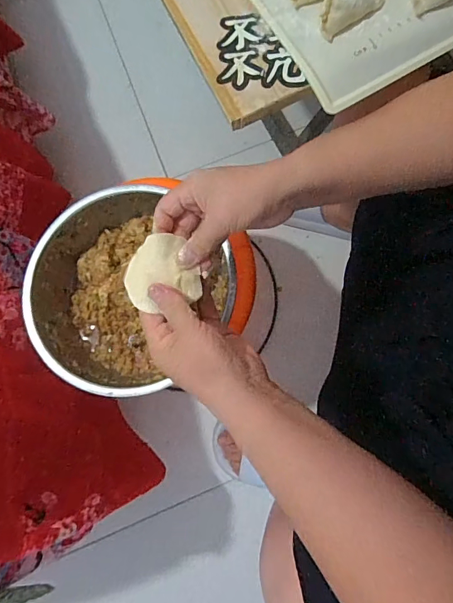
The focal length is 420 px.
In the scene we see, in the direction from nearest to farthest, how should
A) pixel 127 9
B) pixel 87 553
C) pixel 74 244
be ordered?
pixel 74 244 → pixel 87 553 → pixel 127 9

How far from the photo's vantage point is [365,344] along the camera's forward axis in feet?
1.825

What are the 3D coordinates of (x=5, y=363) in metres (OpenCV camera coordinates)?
(-0.268, 0.072, 0.550)

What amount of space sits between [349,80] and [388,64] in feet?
0.121

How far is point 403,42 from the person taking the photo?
307 millimetres

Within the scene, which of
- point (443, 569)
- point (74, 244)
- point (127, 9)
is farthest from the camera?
point (127, 9)

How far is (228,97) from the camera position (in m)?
0.321

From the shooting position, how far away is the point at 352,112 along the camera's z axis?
1.056ft

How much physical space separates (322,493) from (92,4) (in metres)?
1.205

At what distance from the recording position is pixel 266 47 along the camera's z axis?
320mm

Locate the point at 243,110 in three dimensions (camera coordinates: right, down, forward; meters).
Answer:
(0.014, -0.155, 0.319)

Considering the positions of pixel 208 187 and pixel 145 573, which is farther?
pixel 145 573

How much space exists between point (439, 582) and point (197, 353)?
0.203 meters

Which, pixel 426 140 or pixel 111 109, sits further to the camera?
pixel 111 109

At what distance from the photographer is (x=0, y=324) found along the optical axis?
1.825 ft

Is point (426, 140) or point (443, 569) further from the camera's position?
point (426, 140)

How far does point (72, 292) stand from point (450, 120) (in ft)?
1.478

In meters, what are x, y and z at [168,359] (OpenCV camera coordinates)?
(-0.043, 0.042, 0.332)

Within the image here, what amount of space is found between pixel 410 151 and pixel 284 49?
0.134 m

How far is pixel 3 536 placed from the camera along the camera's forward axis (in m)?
0.460

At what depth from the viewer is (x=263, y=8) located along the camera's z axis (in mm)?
323

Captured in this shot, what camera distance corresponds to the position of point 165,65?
83.3 centimetres

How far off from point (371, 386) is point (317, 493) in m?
0.284
